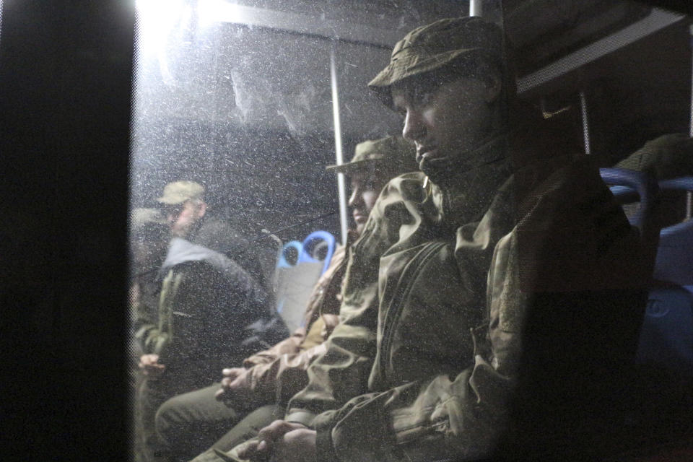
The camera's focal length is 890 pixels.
The camouflage cap at column 439, row 50 appears at a camera distance of six feet.
In the comparison between pixel column 6, row 155 and pixel column 619, row 306, the closer to the camera is pixel column 6, row 155.
By my estimate, the jacket zipper at column 403, row 295 is six feet from the camera.
The z-distance from the camera to pixel column 229, row 148 is five feet.
Along the camera's viewing axis, pixel column 195, row 18 is five feet out.
